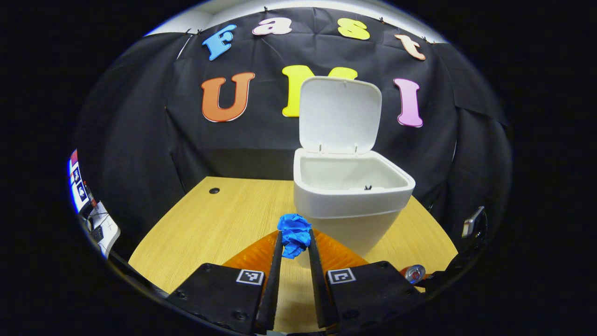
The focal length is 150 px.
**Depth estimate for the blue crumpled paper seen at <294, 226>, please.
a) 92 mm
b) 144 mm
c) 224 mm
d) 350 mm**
b)

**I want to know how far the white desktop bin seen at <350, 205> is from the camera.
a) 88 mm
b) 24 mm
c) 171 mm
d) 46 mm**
c)

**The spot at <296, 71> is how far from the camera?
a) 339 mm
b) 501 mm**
b)

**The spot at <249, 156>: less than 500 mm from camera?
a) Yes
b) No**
b)

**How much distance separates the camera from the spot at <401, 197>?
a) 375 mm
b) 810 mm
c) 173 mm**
c)

